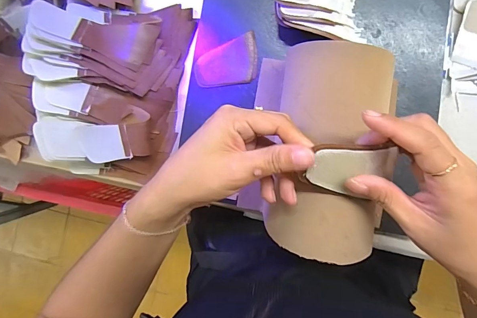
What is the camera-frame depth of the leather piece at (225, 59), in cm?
40.5
